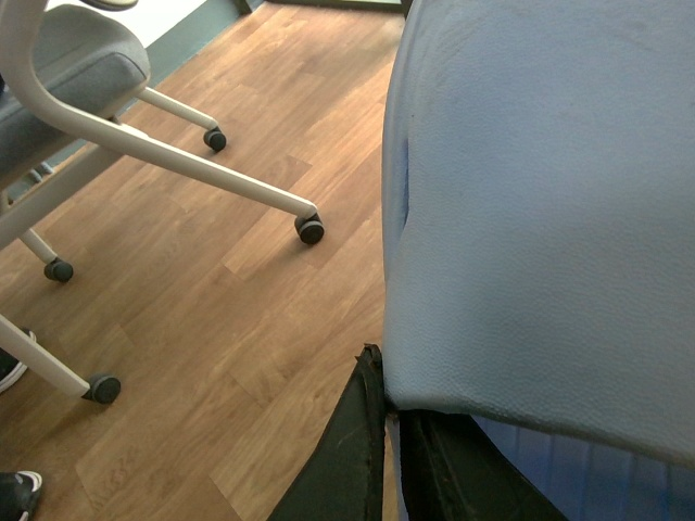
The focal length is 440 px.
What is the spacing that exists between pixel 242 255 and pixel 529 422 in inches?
32.68

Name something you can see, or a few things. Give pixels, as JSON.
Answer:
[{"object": "office chair", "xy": [65, 65]}]

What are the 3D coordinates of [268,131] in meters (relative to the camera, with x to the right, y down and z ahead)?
(-0.193, -0.333, 1.070)

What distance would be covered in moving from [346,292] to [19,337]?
0.499 metres

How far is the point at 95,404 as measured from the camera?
77.4 centimetres

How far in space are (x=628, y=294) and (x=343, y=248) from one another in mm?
718

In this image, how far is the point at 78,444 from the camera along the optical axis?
0.736 metres

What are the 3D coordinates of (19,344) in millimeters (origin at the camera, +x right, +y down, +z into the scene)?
(-490, 117, 641)

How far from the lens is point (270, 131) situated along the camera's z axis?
1.066 meters

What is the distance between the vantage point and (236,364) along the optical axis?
2.341 feet

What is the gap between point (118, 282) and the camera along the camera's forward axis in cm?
95.3

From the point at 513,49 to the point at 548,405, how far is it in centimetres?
6.4

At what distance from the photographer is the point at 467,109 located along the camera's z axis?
80 millimetres

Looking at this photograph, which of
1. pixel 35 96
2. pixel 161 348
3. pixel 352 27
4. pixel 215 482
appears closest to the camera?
pixel 35 96

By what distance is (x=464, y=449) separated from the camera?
64 millimetres

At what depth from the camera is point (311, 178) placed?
91.1cm

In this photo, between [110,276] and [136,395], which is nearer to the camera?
[136,395]
